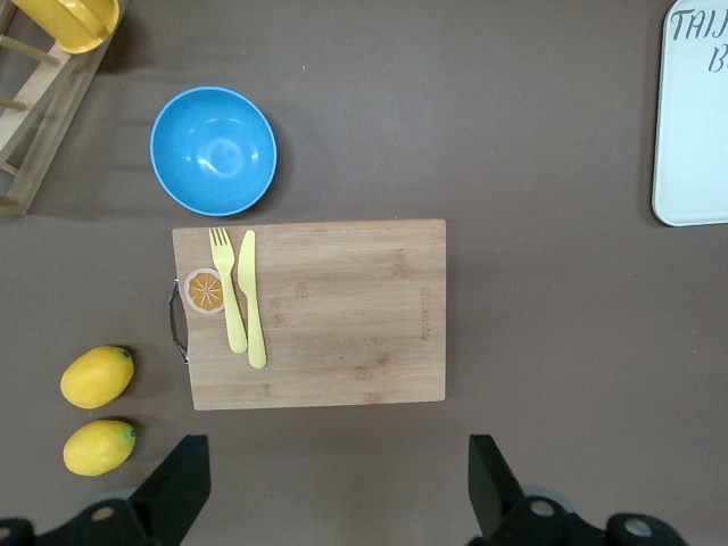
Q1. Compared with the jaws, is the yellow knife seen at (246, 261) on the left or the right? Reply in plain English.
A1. For the yellow knife seen at (246, 261), it's left.

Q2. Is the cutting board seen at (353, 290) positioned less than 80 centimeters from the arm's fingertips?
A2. yes

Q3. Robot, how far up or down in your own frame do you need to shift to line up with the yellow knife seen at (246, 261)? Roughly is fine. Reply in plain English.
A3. Offset is 5 centimeters up.

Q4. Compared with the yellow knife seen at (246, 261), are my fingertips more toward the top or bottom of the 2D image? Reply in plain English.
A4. The fingertips are nearer the bottom of the 2D image than the yellow knife seen at (246, 261).

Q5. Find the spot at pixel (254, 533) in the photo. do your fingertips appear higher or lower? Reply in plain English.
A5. In the photo, the fingertips appear higher than the spot at pixel (254, 533).

